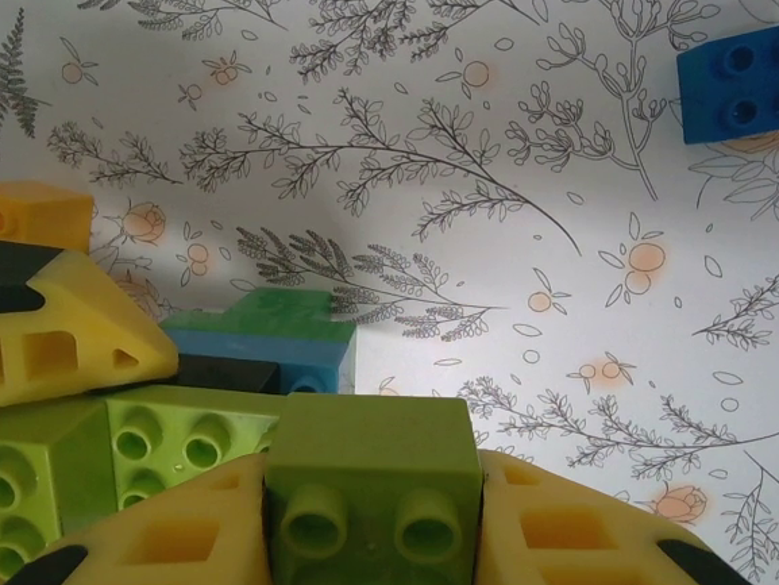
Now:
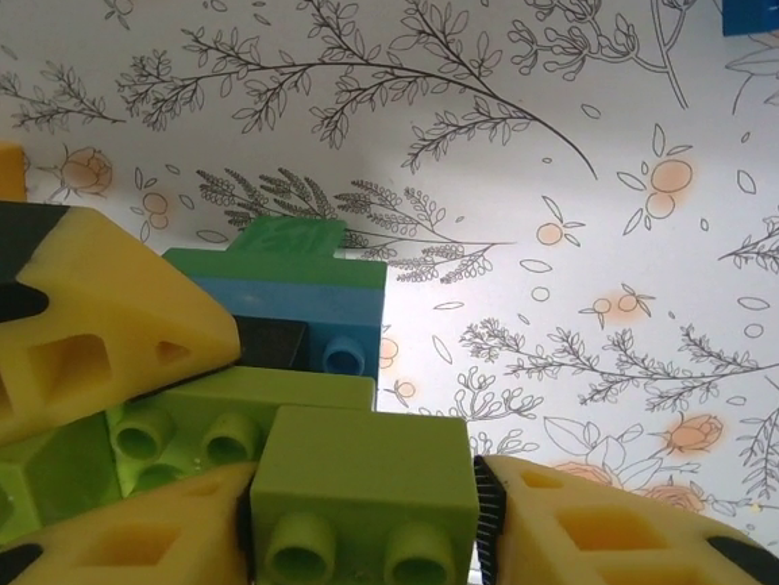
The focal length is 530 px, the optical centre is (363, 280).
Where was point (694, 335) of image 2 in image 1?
[674, 405]
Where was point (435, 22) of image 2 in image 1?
[445, 119]
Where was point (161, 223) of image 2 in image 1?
[200, 270]
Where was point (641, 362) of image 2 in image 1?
[626, 428]
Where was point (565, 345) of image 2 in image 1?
[553, 406]
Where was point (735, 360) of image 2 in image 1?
[714, 432]
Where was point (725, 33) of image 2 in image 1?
[686, 141]
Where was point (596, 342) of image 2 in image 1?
[582, 406]
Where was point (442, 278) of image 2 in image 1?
[442, 336]
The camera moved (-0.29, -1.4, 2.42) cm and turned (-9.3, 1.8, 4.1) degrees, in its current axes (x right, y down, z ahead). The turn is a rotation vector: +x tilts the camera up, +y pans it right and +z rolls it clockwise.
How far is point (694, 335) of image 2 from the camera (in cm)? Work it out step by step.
Match in image 1: (674, 405)
Lens distortion: small
Corrected for the turn = (674, 405) rotated by (9.3, -1.8, -4.1) degrees = (651, 295)
Shift in x = 651 − 694 = -43 px
Pixels from centre = 651 − 363 = 288 px
Depth = (focal length × move right − pixels from centre × move ahead) ÷ shift = (530 × (-0.29) − 288 × 2.42) ÷ (-43) = (-153.7 − 696.96) ÷ (-43) = -850.66 ÷ (-43) = 19.8 cm
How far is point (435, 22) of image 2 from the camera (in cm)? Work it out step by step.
Match in image 1: (445, 119)
Lens distortion: small
Corrected for the turn = (445, 119) rotated by (9.3, -1.8, -4.1) degrees = (417, 15)
Shift in x = 417 − 435 = -18 px
Pixels from centre = 417 − 363 = 54 px
Depth = (focal length × move right − pixels from centre × move ahead) ÷ shift = (530 × (-0.29) − 54 × 2.42) ÷ (-18) = (-153.7 − 130.68) ÷ (-18) = -284.38 ÷ (-18) = 15.8 cm
